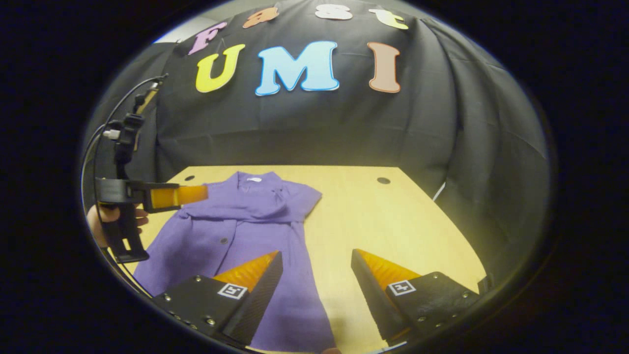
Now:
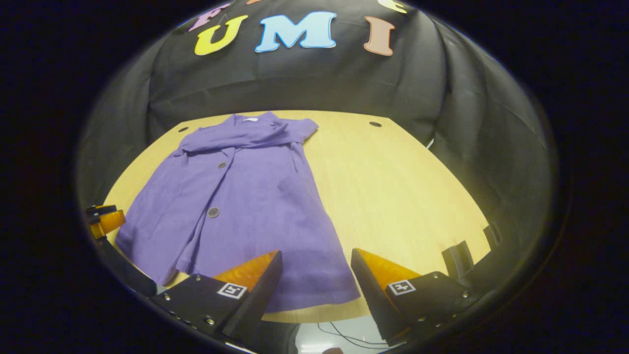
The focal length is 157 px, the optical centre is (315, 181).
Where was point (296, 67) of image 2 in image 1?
[299, 117]
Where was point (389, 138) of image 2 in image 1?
[397, 199]
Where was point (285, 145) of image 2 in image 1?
[285, 224]
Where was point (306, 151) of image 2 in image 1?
[306, 229]
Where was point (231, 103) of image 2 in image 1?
[235, 153]
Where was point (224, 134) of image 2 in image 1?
[227, 202]
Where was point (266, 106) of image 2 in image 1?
[270, 159]
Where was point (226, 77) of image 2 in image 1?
[229, 125]
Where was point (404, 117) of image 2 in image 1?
[414, 163]
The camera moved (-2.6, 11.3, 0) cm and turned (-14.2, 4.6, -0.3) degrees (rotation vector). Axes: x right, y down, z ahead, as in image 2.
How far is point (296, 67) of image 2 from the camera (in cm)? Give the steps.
Same point in image 1: (299, 117)
Lens distortion: too large to triangulate
Estimated depth ~ 49.7 cm
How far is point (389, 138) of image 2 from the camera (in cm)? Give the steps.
Same point in image 1: (397, 199)
Lens distortion: too large to triangulate
Estimated depth ~ 46.4 cm
